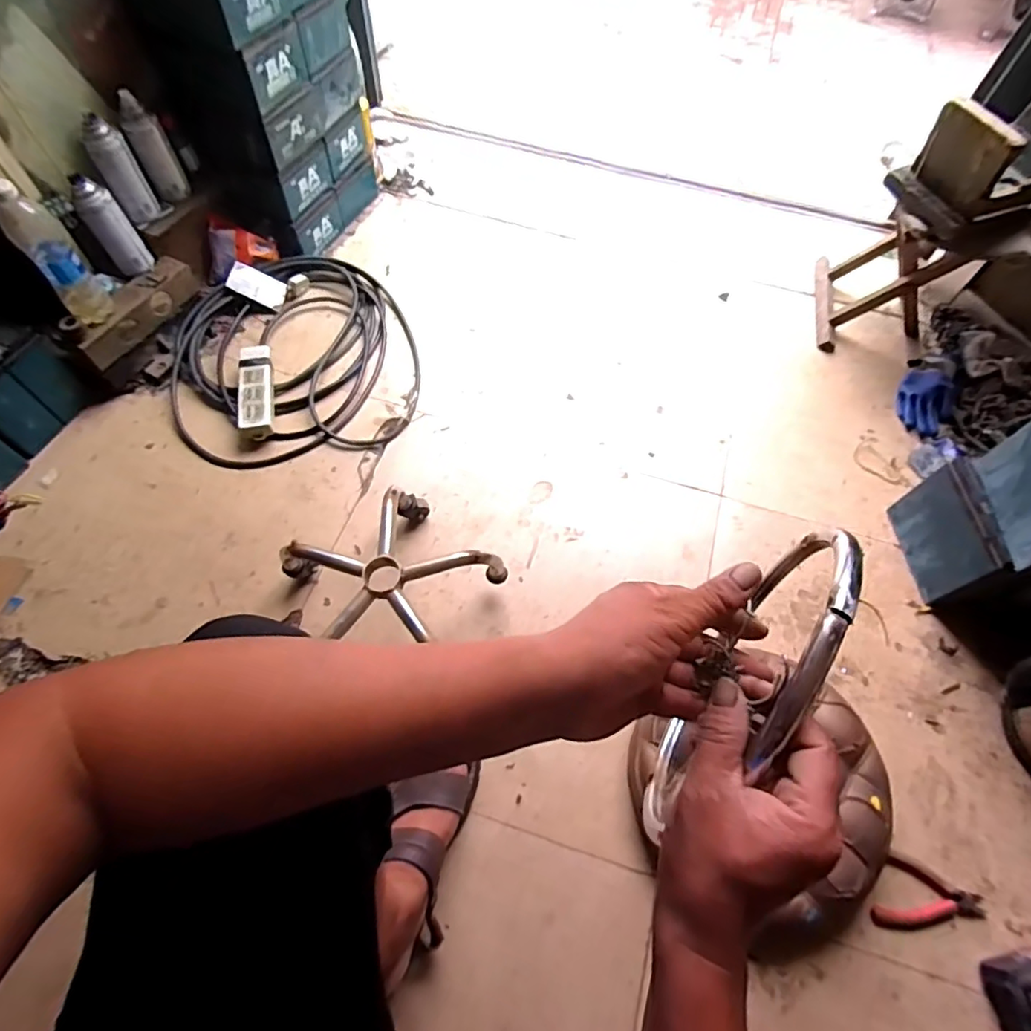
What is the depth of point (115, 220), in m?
0.934
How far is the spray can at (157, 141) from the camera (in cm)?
99.5
